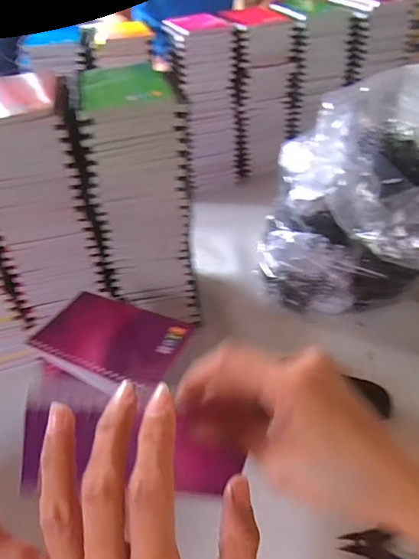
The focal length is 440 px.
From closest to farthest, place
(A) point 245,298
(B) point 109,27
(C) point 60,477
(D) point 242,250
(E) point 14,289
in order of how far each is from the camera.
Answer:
(C) point 60,477, (E) point 14,289, (A) point 245,298, (D) point 242,250, (B) point 109,27

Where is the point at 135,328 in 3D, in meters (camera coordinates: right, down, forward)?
(-0.065, 0.043, 0.388)

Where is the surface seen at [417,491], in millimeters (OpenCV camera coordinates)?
(99, 101, 211)

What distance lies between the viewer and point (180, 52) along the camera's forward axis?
0.689m

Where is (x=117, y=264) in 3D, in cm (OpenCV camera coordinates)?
(-10.0, -1.6, 47.7)

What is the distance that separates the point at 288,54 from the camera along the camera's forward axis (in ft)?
2.374

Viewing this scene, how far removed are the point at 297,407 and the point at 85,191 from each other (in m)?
0.289

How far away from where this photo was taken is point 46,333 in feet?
1.293

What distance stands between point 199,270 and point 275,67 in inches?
14.87

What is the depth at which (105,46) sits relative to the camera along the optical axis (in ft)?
2.209

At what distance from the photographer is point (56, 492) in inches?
7.38

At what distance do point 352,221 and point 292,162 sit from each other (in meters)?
0.141

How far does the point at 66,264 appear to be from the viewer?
45.9cm

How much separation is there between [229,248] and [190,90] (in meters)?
0.274

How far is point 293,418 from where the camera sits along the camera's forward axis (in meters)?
0.214

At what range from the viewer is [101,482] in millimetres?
182

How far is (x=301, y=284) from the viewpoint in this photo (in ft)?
1.782

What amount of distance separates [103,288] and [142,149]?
0.534 feet

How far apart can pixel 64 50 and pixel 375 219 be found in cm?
54.4

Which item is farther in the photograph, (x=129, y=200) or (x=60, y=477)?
(x=129, y=200)

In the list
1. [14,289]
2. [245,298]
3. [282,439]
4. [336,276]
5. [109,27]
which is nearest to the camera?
[282,439]

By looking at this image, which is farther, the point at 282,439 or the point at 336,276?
the point at 336,276

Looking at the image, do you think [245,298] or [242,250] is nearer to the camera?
[245,298]
